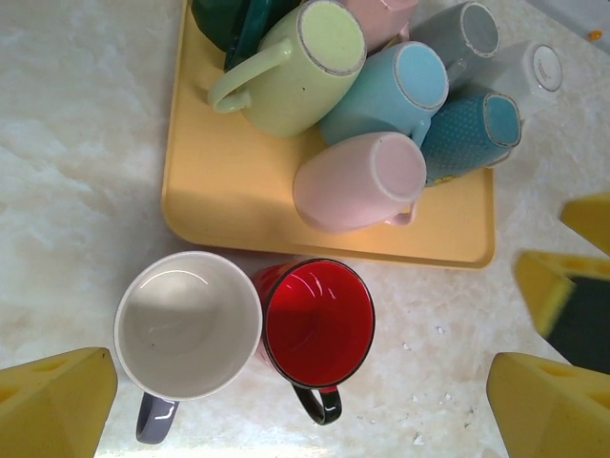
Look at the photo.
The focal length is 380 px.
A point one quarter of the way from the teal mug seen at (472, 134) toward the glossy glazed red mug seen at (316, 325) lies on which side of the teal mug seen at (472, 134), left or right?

Left

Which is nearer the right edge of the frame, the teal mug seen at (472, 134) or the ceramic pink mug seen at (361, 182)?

The teal mug

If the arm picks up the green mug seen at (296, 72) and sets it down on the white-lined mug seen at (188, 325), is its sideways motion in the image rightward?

No

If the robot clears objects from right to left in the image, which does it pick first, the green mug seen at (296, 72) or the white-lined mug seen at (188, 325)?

The green mug

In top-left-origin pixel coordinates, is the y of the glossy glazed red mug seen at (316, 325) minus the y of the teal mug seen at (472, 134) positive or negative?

Positive

